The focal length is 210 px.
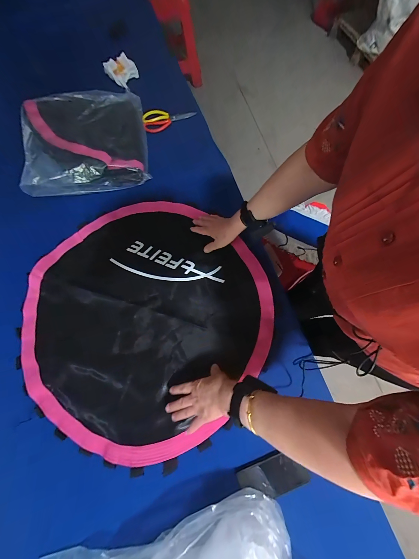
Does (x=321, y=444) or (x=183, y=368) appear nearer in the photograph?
(x=321, y=444)

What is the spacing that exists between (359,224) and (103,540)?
79.3cm

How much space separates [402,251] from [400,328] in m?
0.069

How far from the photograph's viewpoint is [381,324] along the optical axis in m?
0.210

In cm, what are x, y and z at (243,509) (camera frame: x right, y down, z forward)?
(6.7, 46.0, 42.8)

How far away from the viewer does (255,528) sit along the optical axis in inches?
15.09

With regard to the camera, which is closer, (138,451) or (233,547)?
(233,547)

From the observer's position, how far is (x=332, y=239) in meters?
0.281

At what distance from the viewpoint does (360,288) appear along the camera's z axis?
8.96 inches

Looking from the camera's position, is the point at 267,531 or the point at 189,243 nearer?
the point at 267,531

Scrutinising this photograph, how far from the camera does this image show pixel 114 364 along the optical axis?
0.587 meters

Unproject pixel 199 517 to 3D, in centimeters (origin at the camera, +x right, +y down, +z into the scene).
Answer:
(-2.0, 48.8, 44.0)

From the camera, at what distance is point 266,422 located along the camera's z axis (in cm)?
31.8

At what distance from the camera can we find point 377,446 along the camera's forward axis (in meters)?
0.209

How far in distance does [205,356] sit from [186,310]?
0.138m

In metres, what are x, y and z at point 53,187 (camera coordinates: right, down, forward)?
(-0.511, -0.301, 0.704)

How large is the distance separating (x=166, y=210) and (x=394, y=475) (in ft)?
2.450

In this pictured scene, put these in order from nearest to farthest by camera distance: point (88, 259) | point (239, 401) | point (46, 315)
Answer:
point (239, 401) < point (46, 315) < point (88, 259)

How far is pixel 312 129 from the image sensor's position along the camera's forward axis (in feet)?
7.030

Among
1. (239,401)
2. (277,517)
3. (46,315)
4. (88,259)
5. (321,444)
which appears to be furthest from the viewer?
(88,259)

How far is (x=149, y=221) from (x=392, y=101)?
2.070 feet

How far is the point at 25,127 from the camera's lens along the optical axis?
71.3cm

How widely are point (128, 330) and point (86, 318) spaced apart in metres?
0.125
